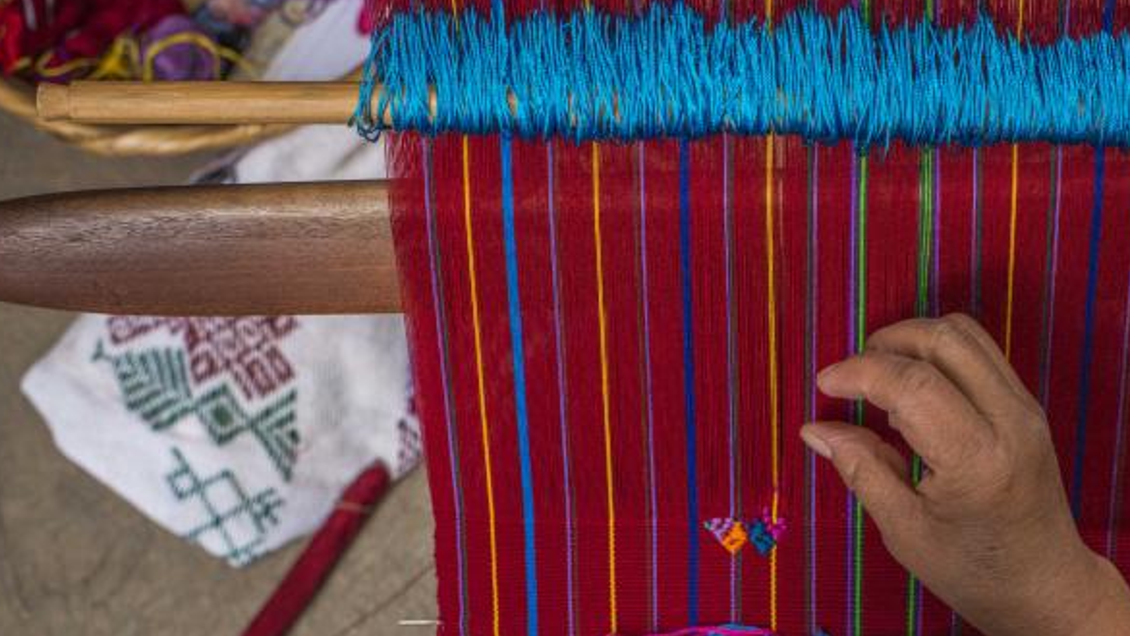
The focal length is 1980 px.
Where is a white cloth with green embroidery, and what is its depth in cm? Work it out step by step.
Location: (242, 379)
Edges: (176, 530), (358, 0)
Apparent size = √((358 − 176)² + (530 − 0)²) = 560 px
Actual size ≈ 34.8 cm
Depth = focal length × actual size / apparent size = 1980 × 34.8 / 560 = 123.0 cm
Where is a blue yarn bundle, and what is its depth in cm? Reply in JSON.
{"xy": [889, 82], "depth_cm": 70.4}
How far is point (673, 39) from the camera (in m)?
0.70
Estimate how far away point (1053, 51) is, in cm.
71.3
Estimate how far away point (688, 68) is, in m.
0.70
